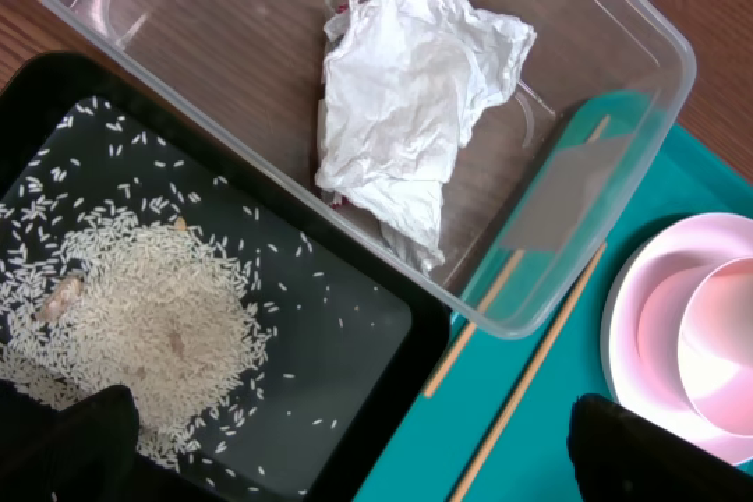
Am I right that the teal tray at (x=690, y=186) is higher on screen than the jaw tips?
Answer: Yes.
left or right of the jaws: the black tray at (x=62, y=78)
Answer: Left.
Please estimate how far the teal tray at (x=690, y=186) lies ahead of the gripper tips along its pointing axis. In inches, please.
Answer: Roughly 10.4 in.
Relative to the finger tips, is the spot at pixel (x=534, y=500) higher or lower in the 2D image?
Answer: Lower.
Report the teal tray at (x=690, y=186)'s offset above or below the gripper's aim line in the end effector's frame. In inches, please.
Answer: Down: 1.3 in.
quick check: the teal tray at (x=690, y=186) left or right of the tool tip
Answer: Right.
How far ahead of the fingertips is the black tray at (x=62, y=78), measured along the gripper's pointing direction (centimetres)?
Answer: Roughly 19.4 cm.
